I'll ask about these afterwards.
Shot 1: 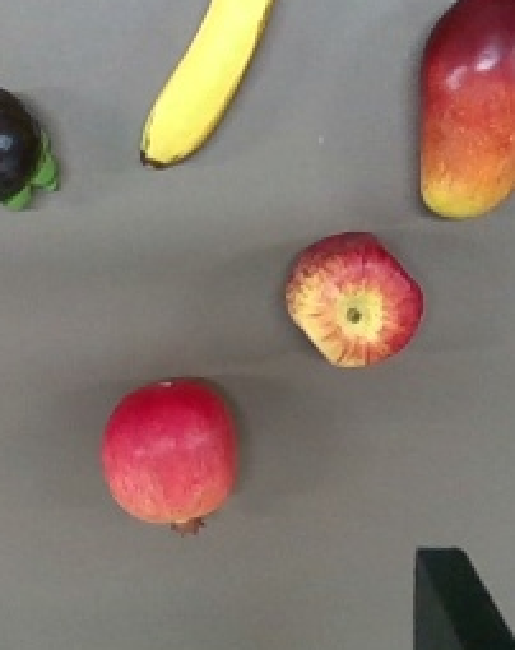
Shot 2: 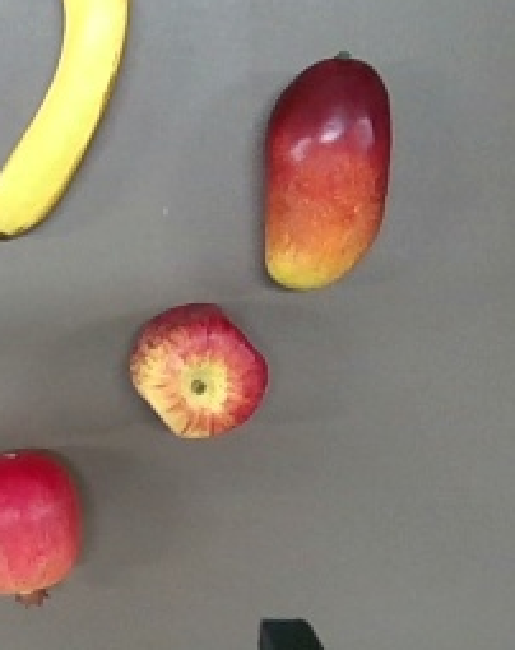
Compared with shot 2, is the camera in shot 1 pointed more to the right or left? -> left
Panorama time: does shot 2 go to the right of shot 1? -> yes
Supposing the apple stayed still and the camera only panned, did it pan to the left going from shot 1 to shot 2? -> no
